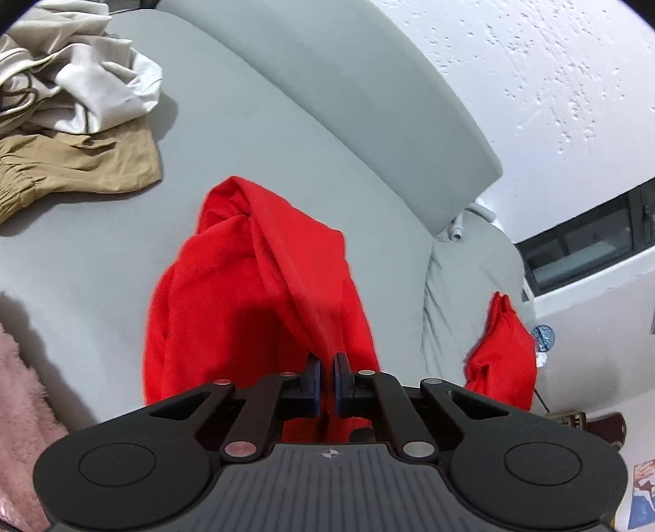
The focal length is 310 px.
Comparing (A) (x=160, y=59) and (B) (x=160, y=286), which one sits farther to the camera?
(A) (x=160, y=59)

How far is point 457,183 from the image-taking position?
25.19 inches

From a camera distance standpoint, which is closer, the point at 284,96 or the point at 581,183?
the point at 284,96

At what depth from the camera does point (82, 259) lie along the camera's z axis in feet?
0.549

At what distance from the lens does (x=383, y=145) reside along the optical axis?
592 mm

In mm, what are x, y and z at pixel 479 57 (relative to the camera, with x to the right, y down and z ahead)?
(345, -535, 501)

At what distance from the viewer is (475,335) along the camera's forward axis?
0.478 metres

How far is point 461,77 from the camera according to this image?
0.552 m

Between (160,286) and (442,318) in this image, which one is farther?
(442,318)

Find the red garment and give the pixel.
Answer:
(262, 295)

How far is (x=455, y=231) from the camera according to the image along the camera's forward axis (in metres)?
0.631

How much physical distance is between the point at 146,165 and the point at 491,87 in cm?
74.6

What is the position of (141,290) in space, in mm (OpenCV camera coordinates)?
(-141, 4, 194)

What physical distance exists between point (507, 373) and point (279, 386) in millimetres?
497

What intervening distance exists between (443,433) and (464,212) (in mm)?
692

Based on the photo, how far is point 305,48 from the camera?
1.500 ft

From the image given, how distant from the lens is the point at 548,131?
58.7 centimetres

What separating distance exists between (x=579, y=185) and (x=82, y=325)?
1.112 m
